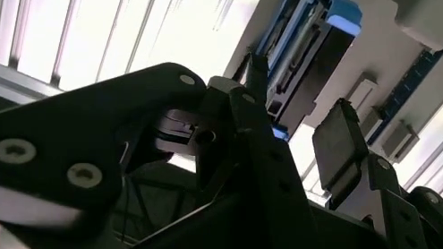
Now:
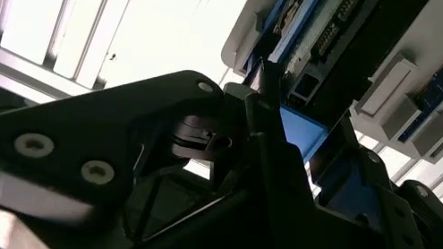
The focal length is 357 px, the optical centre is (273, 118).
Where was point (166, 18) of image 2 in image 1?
[179, 57]
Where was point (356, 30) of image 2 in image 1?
[293, 73]
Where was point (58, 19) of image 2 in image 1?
[99, 61]
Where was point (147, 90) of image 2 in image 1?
on the gripper
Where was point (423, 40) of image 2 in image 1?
[381, 64]
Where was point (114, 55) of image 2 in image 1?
hidden
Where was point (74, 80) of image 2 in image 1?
hidden
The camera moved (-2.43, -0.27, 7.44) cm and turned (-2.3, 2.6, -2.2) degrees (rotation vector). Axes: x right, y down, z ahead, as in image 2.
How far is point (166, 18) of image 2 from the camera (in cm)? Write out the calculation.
Same point in image 1: (179, 57)
Lens distortion: small
Without the rotation = (179, 57) rotated by (2.3, -2.6, 2.2) degrees = (163, 37)
Disparity in y = 37 − 18 = 19 px
Pixels from centre = 37 − 118 = -81 px
Depth = (focal length × move down − pixels from centre × move ahead) ÷ disparity = (357 × (-0.27) − (-81) × 7.44) ÷ 19 = (-96.39 − (-602.64)) ÷ 19 = 506.25 ÷ 19 = 26.6 cm
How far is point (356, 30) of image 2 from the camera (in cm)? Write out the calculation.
Same point in image 1: (293, 73)
Lens distortion: small
Without the rotation = (293, 73) rotated by (2.3, -2.6, 2.2) degrees = (279, 59)
Disparity in x = 279 − 356 = -77 px
Pixels from centre = 279 − 273 = 6 px
Depth = (focal length × move right − pixels from centre × move ahead) ÷ disparity = (357 × (-2.43) − 6 × 7.44) ÷ (-77) = (-867.51 − 44.64) ÷ (-77) = -912.15 ÷ (-77) = 11.8 cm
